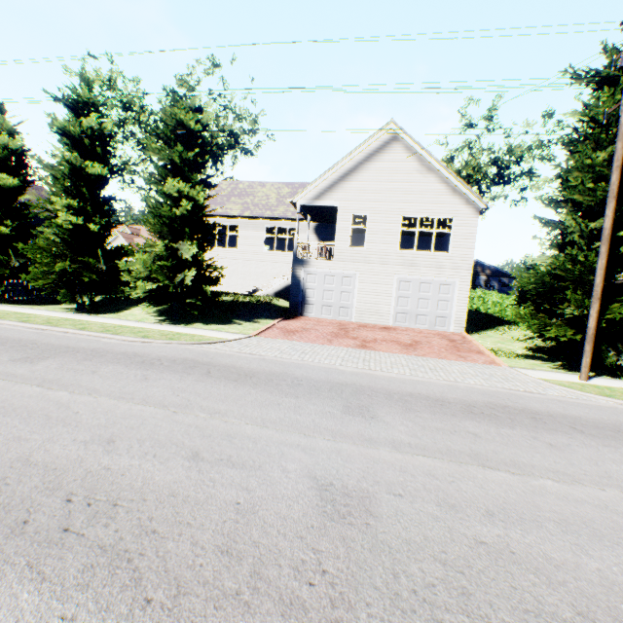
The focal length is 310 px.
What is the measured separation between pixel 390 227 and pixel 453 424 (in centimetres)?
1397

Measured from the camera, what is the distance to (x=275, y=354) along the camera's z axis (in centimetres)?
1030

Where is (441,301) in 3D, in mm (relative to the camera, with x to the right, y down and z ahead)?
(7333, -577, 17578)

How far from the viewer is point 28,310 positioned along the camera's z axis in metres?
15.0

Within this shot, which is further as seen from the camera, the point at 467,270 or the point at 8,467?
the point at 467,270

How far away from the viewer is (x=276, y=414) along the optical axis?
18.6ft

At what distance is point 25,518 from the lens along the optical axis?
290 centimetres

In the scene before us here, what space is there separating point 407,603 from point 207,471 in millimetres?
2481

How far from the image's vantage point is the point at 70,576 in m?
2.40

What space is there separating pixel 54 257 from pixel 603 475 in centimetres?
2043

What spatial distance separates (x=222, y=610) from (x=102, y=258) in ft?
58.6

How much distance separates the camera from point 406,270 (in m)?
17.8

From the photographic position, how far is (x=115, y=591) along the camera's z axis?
7.60 ft

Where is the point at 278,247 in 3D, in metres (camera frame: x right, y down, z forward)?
(-3.63, -7.10, 34.69)

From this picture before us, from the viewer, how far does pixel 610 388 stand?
30.6 feet

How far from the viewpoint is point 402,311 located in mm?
18031

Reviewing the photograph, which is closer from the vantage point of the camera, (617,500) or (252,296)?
(617,500)

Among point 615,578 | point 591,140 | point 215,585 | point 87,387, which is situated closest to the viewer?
point 215,585

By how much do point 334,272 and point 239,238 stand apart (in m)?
10.2

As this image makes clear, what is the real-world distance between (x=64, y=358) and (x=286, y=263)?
17657 mm

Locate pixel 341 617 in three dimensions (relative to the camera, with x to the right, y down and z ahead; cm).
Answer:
(22, 223, 227)

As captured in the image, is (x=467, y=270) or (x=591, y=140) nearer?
(x=591, y=140)

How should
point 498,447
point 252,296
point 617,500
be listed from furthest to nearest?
point 252,296, point 498,447, point 617,500
